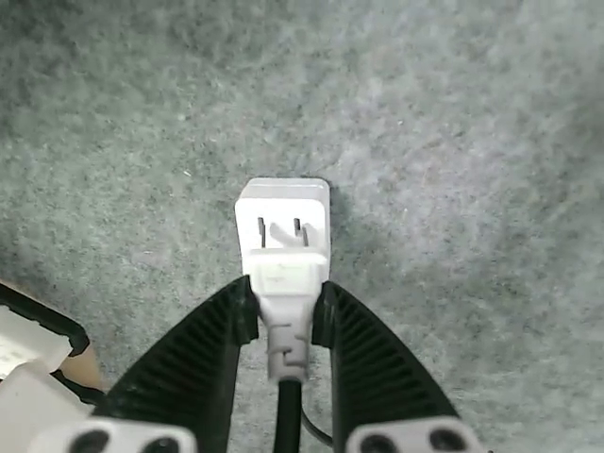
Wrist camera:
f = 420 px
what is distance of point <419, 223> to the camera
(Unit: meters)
0.151m
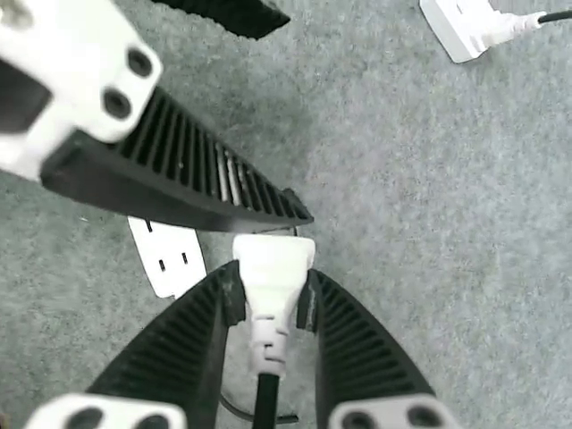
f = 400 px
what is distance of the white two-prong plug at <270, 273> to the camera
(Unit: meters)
0.114m
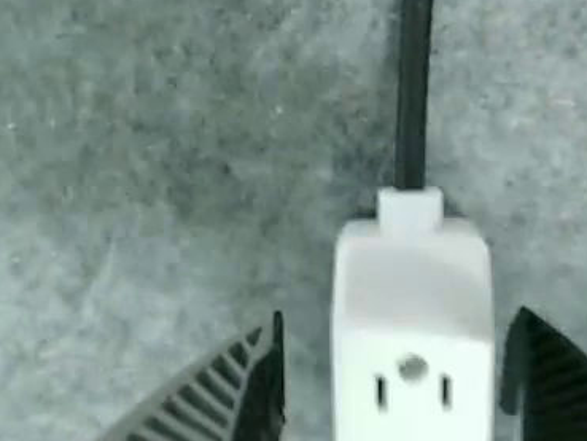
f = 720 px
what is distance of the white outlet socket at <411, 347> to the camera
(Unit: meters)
0.123m
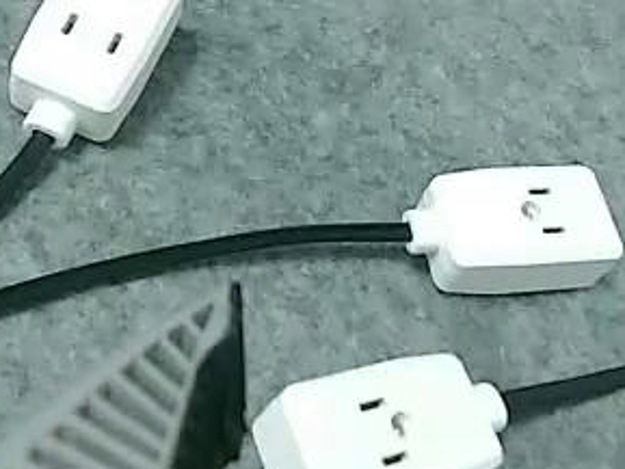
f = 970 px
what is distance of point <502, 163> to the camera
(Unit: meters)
0.283m
